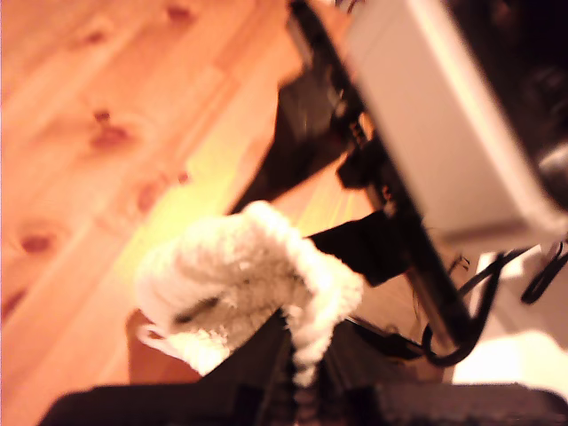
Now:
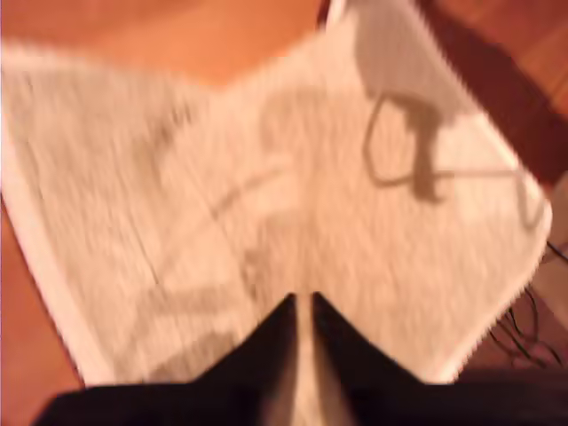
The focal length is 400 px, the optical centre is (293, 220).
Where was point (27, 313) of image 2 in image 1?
out of view
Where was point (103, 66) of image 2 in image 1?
[51, 372]
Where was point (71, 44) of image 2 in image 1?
[30, 370]
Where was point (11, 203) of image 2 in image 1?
out of view
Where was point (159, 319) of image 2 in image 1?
out of view
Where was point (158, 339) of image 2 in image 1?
out of view
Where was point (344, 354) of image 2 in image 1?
on the gripper
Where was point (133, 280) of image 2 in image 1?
out of view
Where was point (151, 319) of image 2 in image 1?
out of view
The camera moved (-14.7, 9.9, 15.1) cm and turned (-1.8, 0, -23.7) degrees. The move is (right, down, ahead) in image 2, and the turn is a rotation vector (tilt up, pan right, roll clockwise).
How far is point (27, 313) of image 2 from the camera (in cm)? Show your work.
Same point in image 1: out of view, so can't triangulate
Depth by eye ≈ 16.2 cm
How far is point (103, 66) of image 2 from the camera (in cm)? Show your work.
Same point in image 1: (51, 372)
Lens distortion: small
With the camera's turn undone = (51, 372) rotated by (1.8, 0, 23.7) degrees = (15, 249)
Shift in y = 249 − 66 = 183 px
Pixels from centre = 249 − 220 = 29 px
Depth = (focal length × move down − pixels from centre × move ahead) ÷ shift = (400 × 9.9 − 29 × 15.1) ÷ 183 = (3960 − 437.9) ÷ 183 = 3522.1 ÷ 183 = 19.2 cm
